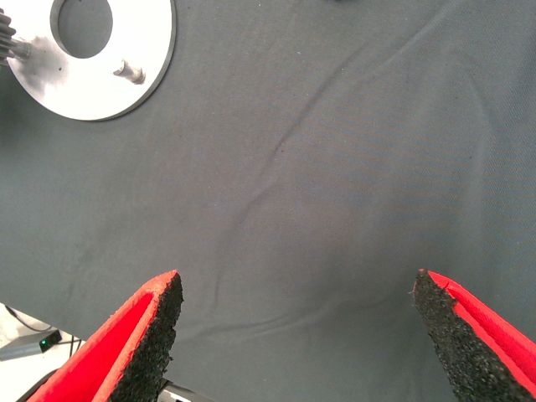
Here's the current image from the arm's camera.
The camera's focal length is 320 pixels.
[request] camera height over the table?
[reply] ~22.5 cm.
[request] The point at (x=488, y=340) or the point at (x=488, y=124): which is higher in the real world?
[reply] The point at (x=488, y=340).
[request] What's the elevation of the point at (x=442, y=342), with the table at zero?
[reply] ~14.3 cm.
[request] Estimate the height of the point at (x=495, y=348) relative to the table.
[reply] ~15.9 cm.
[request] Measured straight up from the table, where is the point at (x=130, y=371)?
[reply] ~17.1 cm.
